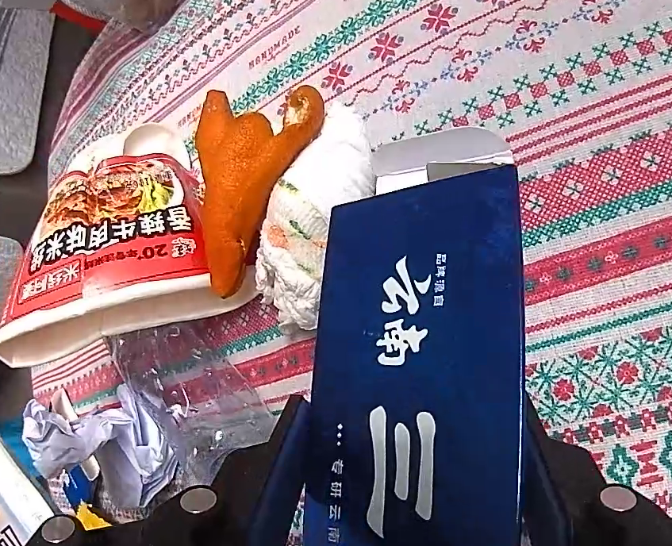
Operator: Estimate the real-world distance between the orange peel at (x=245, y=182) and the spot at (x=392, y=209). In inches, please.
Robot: roughly 3.2 inches
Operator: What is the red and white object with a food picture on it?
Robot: A crushed instant noodle cup
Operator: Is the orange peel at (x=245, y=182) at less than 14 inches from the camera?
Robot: Yes
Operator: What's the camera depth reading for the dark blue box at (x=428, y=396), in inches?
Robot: 3.9 inches or so.
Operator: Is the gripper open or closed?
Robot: The gripper is partly open, with its jaws on either side of a box.
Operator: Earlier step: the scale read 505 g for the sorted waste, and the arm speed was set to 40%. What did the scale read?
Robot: 505 g
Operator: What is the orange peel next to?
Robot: The orange peel is next to a red and white noodle cup and a white crumpled bundle.
